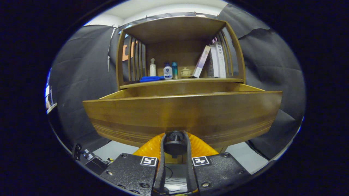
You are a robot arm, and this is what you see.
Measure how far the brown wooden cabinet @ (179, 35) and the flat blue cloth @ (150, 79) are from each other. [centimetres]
Just about 43.0 centimetres.
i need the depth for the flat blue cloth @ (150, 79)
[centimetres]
Depth: 51.2 centimetres.
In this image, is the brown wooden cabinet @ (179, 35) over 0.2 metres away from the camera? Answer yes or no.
Yes.
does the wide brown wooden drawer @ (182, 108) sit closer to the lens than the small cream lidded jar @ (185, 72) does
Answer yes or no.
Yes.
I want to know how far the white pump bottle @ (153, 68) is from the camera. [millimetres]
596 millimetres or so.
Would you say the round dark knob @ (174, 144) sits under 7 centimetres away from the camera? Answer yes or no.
No.
